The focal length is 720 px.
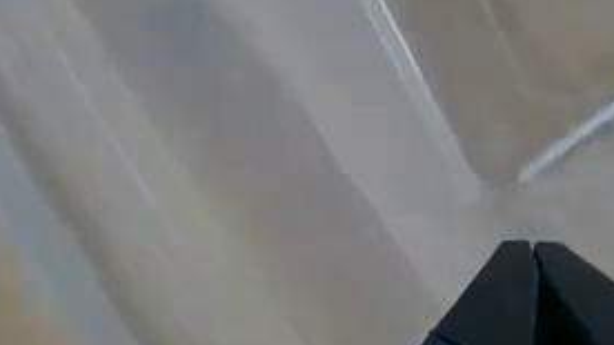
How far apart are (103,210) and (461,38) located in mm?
128

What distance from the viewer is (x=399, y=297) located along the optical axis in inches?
8.84

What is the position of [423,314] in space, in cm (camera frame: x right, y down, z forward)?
(3.6, 4.4, 22.2)

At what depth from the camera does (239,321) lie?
0.791 ft

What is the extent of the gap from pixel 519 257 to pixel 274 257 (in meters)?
0.147

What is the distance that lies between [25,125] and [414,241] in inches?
5.30

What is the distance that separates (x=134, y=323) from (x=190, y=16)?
10.0cm

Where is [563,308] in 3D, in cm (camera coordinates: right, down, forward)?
(2.9, 1.6, 7.9)

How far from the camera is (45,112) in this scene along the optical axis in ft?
0.854

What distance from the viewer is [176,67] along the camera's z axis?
24.6 centimetres

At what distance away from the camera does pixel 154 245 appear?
24.9 centimetres

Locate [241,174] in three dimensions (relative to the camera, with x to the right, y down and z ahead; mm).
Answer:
(-19, 1, 239)

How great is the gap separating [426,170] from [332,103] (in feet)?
0.118

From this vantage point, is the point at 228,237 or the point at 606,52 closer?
the point at 606,52

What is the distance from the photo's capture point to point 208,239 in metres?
0.244

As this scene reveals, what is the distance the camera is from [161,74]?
24.7cm

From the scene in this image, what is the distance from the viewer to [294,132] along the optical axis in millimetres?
234

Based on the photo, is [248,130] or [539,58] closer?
[539,58]

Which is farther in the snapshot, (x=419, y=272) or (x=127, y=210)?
(x=127, y=210)

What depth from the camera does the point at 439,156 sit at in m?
0.220
